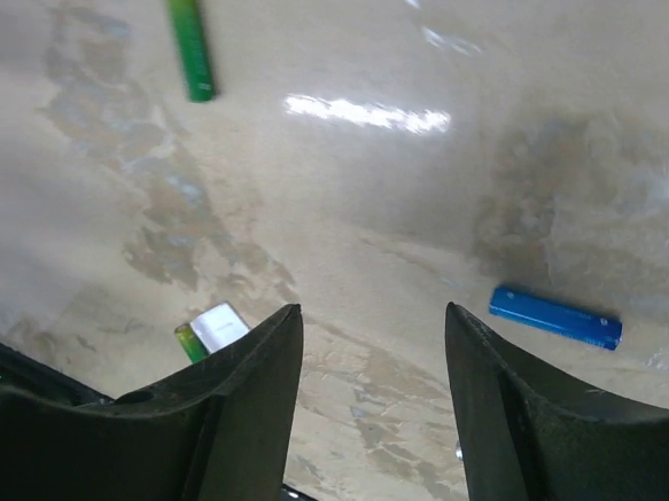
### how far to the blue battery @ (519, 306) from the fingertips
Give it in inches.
Distance is 2.1 inches.

